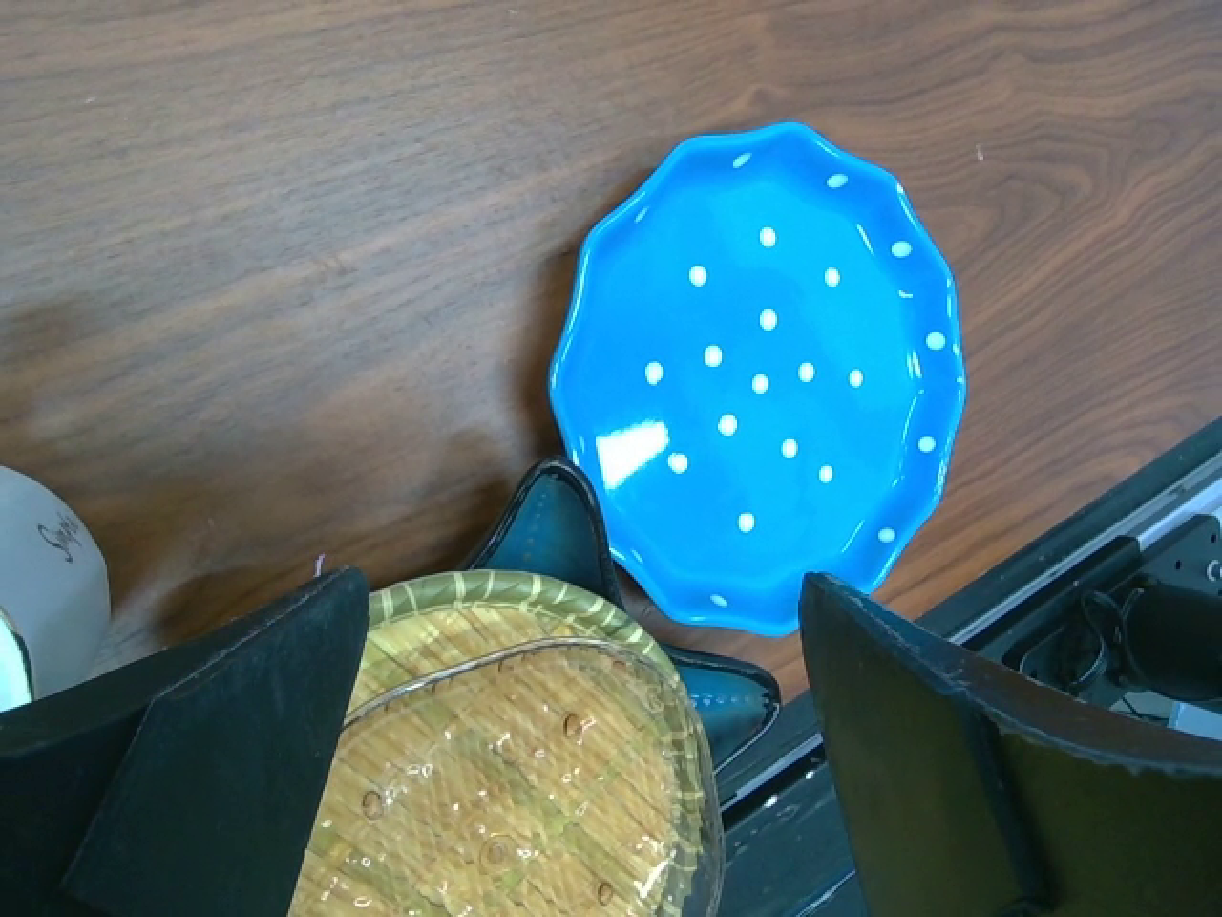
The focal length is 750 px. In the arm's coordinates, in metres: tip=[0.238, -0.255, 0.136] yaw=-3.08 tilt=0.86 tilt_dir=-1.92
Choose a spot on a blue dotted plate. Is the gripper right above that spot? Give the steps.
Blue dotted plate: pixel (760, 386)
Where the gripper would land: (444, 511)
Error right in the picture ≈ 0.126 m
Error up in the picture ≈ 0.045 m
Picture right, in the arm's axes = (cos(yaw), sin(yaw)) = (cos(-3.08), sin(-3.08)) = (-0.998, -0.062)
Picture up, in the arm's axes = (-sin(yaw), cos(yaw)) = (0.062, -0.998)
Move = error right * picture right + error up * picture up = 0.126 * (-0.998, -0.062) + 0.045 * (0.062, -0.998) = (-0.123, -0.053) m
Goal = tip + move = (0.238, -0.255) + (-0.123, -0.053) = (0.115, -0.308) m
Length of the move = sqrt((-0.123)^2 + (-0.053)^2) = 0.134 m
Lined up (within 0.02 m)? 0.134 >= 0.02, so no
